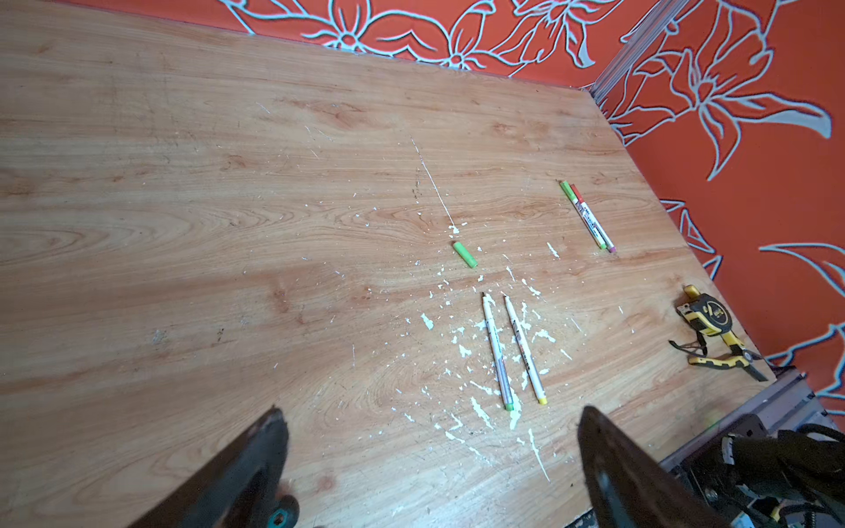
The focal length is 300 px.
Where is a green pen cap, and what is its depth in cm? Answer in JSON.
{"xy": [468, 257], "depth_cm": 41.6}
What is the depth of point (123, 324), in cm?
26.7
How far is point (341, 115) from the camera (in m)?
0.466
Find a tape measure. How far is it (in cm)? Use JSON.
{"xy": [705, 312], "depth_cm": 49.8}
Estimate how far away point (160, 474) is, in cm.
23.4
